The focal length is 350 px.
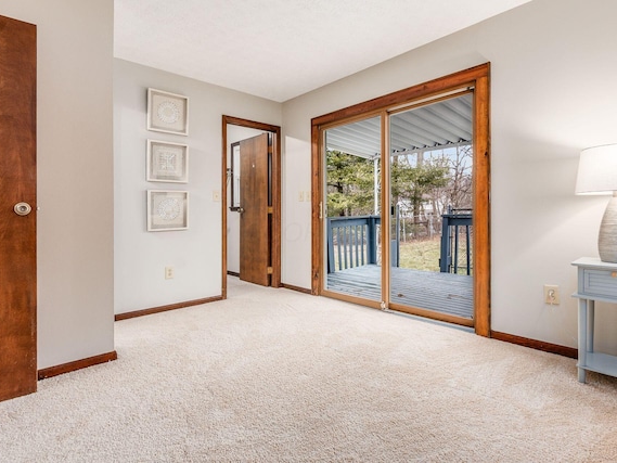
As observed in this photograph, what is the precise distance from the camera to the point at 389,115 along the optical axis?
3228 mm

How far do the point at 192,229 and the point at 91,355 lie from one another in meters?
1.64

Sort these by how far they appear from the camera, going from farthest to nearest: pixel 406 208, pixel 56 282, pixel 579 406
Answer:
1. pixel 406 208
2. pixel 56 282
3. pixel 579 406

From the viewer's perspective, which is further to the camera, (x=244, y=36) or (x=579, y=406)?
(x=244, y=36)

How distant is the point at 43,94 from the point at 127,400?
5.39ft

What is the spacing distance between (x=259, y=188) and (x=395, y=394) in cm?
330

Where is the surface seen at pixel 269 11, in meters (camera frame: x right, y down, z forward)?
(-0.26, -1.48, 2.36)

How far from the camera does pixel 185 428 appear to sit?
1.45 meters

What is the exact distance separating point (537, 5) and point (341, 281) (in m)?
3.20

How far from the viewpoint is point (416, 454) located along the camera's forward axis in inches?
50.5

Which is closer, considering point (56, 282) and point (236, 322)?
point (56, 282)

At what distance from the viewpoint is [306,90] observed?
3.84 meters

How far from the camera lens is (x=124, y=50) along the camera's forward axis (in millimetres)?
2932

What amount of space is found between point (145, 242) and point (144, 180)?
56cm

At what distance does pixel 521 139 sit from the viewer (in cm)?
234

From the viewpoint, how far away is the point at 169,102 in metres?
3.31

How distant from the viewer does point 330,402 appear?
5.40ft

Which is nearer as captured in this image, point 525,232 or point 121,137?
point 525,232

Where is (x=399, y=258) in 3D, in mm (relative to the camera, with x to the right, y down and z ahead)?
(1228, 364, 4714)

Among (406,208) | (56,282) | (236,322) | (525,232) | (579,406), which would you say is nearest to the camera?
(579,406)

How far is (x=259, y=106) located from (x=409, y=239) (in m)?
2.32

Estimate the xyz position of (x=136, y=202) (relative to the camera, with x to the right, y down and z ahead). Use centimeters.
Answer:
(-154, -26, 316)

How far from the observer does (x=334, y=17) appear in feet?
7.99
